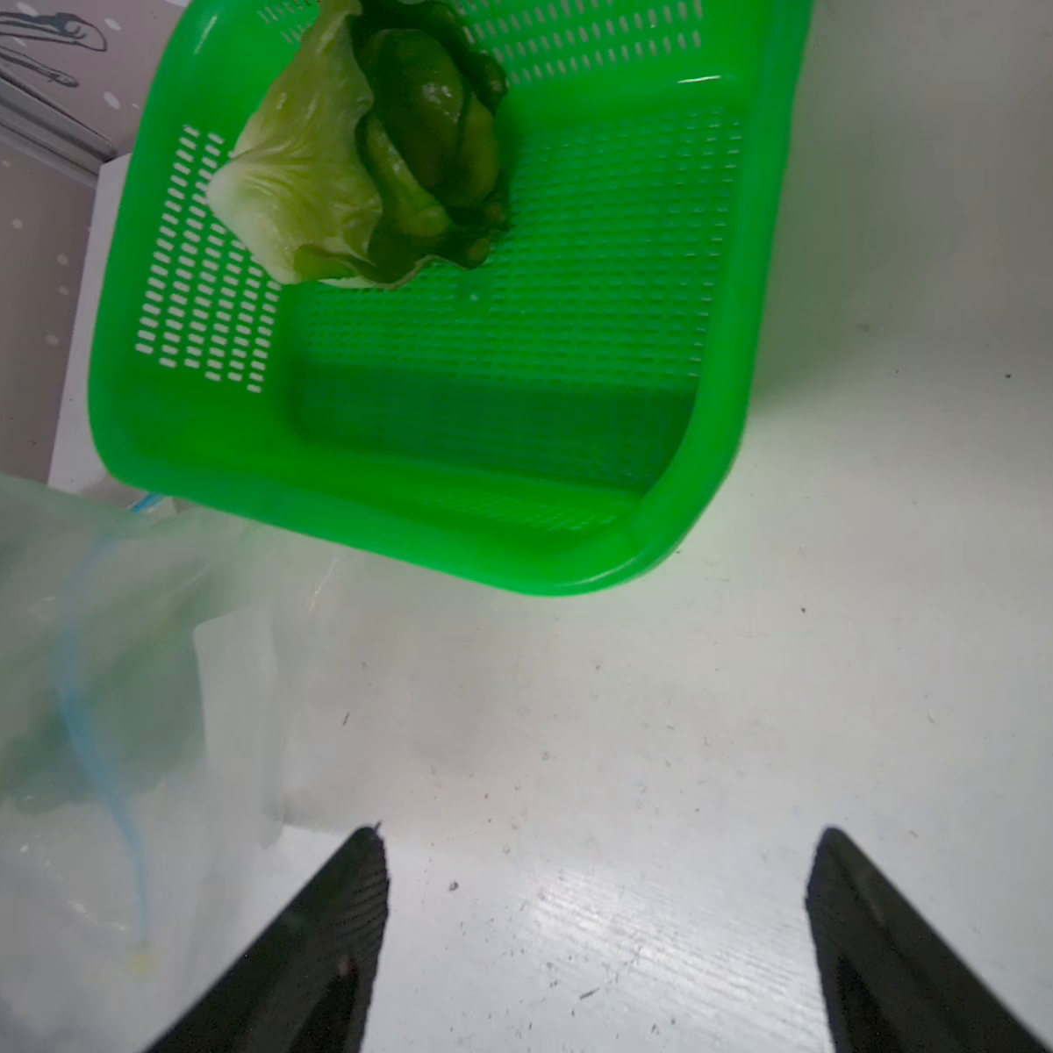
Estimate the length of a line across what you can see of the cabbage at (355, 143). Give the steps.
True size: about 13.9 cm
Endpoints: (236, 143), (497, 143)
Size in pixels = 497 - 236 = 261 px
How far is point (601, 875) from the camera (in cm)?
26.7
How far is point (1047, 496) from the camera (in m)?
0.207
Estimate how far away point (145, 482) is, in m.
0.302
